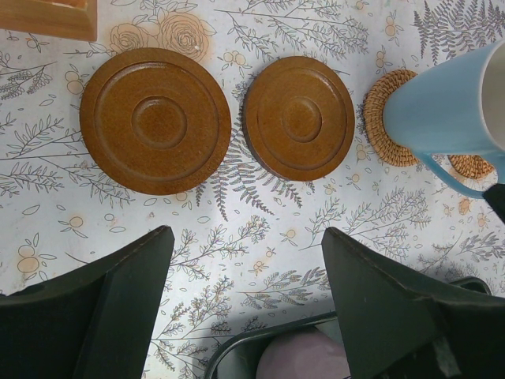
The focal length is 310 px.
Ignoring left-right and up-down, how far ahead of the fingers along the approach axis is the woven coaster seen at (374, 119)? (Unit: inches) The woven coaster seen at (374, 119): 6.7 in.
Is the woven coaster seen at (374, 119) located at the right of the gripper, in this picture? Yes
